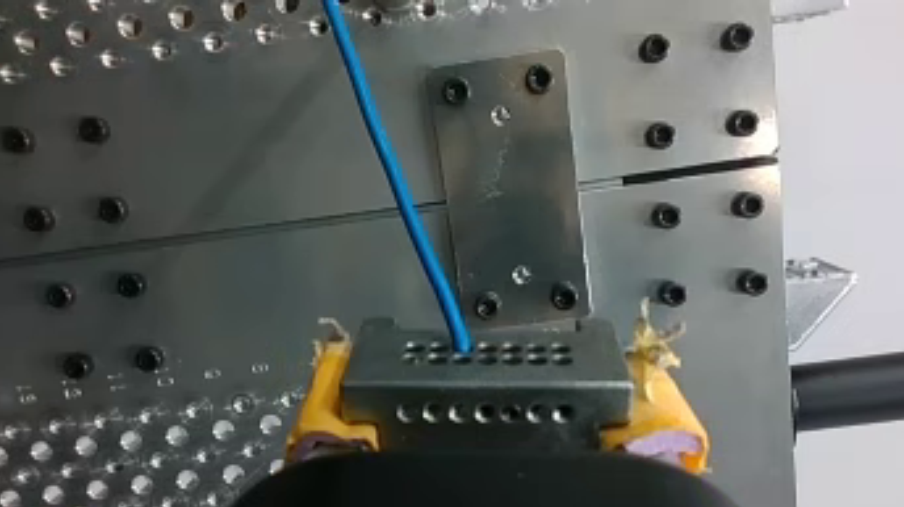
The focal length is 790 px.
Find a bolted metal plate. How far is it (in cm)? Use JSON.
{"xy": [500, 98], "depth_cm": 29.2}
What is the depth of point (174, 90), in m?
0.300
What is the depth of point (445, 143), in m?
0.297
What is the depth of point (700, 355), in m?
0.319
